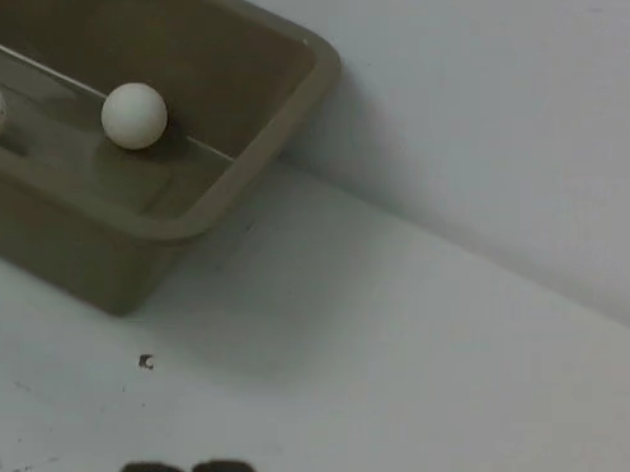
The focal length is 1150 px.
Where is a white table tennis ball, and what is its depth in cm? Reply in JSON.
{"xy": [132, 111], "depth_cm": 68.9}
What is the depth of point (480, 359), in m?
0.64
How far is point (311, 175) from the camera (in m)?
0.73
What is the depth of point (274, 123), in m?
0.61
